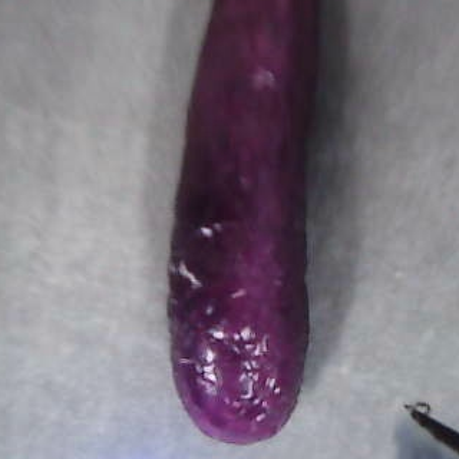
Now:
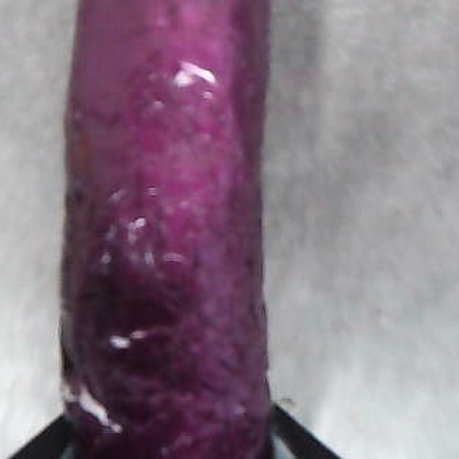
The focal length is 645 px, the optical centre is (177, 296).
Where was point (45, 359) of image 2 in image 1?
[152, 288]
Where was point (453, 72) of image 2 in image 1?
[452, 95]
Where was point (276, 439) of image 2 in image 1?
on the gripper
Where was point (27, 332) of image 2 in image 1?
[143, 267]
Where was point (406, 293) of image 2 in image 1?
[415, 253]
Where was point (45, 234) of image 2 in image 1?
[161, 198]
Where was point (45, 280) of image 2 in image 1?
[158, 231]
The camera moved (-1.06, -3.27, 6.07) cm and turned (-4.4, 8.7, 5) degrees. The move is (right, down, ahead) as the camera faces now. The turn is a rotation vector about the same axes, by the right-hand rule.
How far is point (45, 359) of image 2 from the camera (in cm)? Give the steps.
Same point in image 1: (152, 288)
Lens distortion: small
Corrected for the turn = (152, 288) rotated by (4.4, -8.7, -5) degrees = (50, 244)
Disparity in y = 244 − 359 = -115 px
Pixels from centre = 244 − 296 = -52 px
Depth = (focal length × move down − pixels from centre × move ahead) ÷ disparity = (645 × (-3.27) − (-52) × 6.07) ÷ (-115) = (-2109.15 − (-315.64)) ÷ (-115) = -1793.51 ÷ (-115) = 15.6 cm
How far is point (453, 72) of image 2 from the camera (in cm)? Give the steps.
Same point in image 1: (452, 95)
Lens distortion: small
Corrected for the turn = (452, 95) rotated by (4.4, -8.7, -5) degrees = (329, 32)
Disparity in x = 329 − 453 = -124 px
Pixels from centre = 329 − 177 = 152 px
Depth = (focal length × move right − pixels from centre × move ahead) ÷ disparity = (645 × (-1.06) − 152 × 6.07) ÷ (-124) = (-683.7 − 922.64) ÷ (-124) = -1606.34 ÷ (-124) = 13.0 cm
